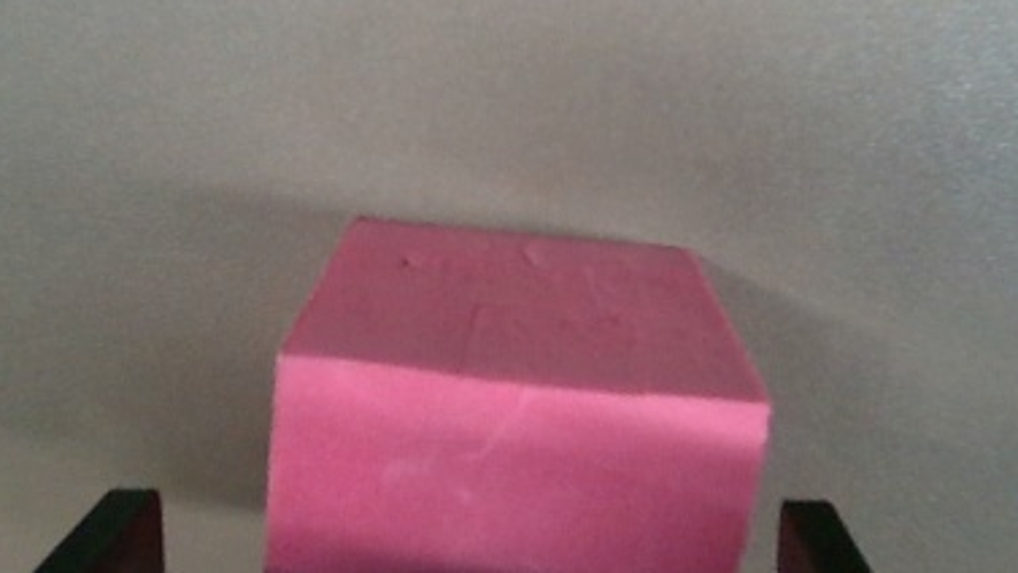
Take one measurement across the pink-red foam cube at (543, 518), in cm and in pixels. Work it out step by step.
True size ≈ 6.0 cm
Opposite edges: (267, 492), (746, 537)
Apparent size = √((746 − 267)² + (537 − 492)²) = 481 px
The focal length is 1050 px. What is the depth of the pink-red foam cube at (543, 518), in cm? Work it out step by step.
Distance = focal length × true size / apparent size = 1050 × 6.0 / 481 = 13.1 cm
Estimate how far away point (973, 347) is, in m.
0.19
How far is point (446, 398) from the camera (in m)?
0.13
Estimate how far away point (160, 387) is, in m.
0.19
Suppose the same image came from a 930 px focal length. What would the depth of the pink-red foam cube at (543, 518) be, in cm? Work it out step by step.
Distance = focal length × true size / apparent size = 930 × 6.0 / 481 = 11.6 cm
